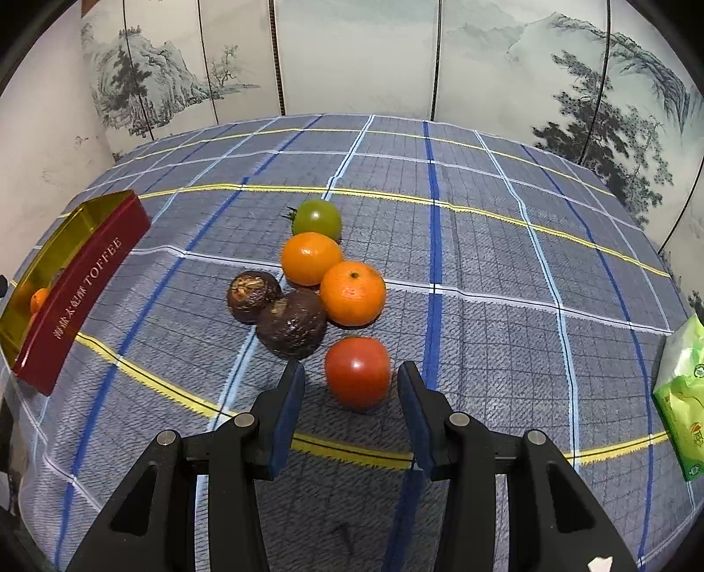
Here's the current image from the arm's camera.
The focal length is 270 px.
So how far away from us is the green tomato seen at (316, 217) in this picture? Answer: 18 centimeters.
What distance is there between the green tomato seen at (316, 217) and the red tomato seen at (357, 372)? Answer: 11 centimeters.
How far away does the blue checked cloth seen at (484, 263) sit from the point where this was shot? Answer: 19 centimeters.
